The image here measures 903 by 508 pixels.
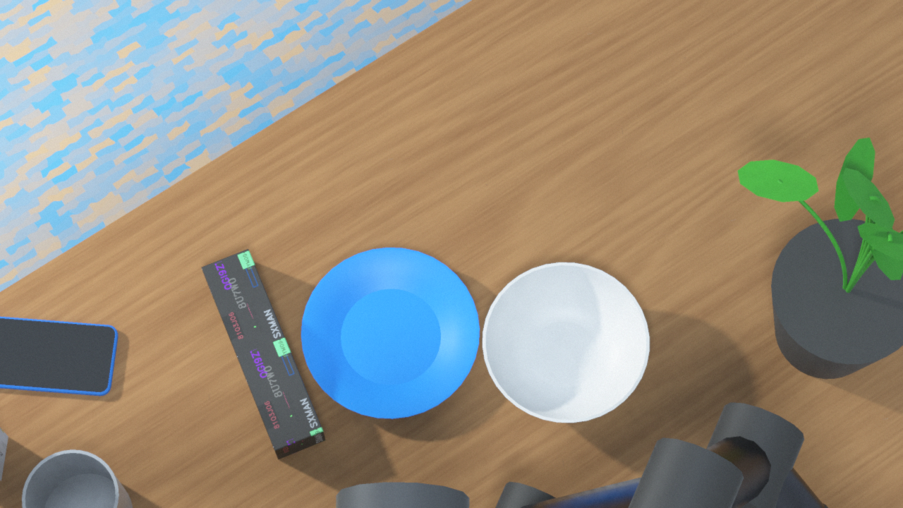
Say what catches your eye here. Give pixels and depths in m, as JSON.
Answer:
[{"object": "bowl", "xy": [566, 342], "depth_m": 2.082}]

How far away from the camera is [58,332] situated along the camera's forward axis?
2084 mm

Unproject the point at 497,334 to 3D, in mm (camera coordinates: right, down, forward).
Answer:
(45, 79, 2060)

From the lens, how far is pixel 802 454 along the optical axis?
2.048 metres

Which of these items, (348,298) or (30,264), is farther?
(30,264)

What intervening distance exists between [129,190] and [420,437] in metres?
1.133

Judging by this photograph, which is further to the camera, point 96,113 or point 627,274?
point 96,113

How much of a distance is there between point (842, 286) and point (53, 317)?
777mm

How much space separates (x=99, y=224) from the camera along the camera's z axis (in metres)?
3.047

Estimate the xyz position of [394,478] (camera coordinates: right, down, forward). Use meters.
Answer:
(-0.055, 0.218, 2.043)

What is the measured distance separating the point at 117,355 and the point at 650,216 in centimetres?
55.5

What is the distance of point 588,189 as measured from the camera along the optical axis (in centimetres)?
213.9

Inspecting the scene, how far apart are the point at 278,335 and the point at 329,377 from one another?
6.5cm

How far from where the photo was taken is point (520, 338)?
2.081 m

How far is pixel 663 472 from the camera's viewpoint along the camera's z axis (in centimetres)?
153.5

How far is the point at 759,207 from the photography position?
6.993ft

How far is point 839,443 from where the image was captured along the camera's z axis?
2.052 metres
